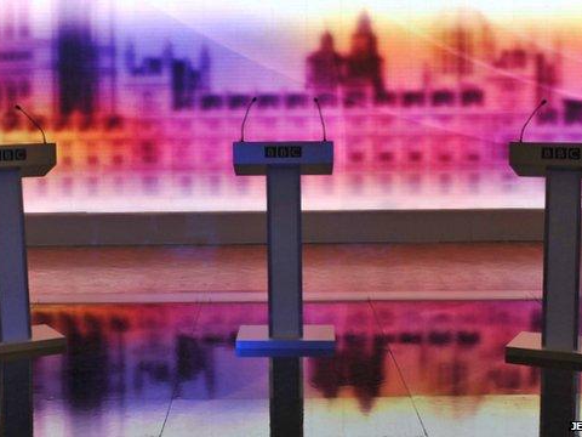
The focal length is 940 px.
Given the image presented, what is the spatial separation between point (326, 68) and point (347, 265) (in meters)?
2.06

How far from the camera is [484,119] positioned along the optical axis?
8.73 meters

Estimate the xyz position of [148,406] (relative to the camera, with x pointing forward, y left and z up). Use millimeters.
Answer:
(3880, 590, -775)

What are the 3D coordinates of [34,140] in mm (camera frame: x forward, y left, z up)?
(8637, 2366, 722)

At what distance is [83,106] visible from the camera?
8.68 metres

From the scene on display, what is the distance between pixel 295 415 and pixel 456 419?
25.0 inches

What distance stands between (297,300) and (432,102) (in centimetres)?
455

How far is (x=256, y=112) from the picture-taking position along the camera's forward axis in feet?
28.4

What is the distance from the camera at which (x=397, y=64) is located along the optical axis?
8.71 m

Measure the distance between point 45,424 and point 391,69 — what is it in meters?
5.83

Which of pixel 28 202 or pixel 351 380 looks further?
pixel 28 202

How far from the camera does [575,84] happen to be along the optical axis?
343 inches

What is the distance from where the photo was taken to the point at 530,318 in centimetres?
552

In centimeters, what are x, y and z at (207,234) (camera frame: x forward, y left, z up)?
(870, 77, -15)

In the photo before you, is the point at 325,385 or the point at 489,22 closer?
the point at 325,385

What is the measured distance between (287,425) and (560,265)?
5.20 feet

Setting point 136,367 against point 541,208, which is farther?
point 541,208

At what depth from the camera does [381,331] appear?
517 cm

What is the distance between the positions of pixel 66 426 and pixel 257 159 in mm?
1541

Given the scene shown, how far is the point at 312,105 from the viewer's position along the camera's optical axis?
8698mm

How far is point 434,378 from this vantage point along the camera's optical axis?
4285 mm
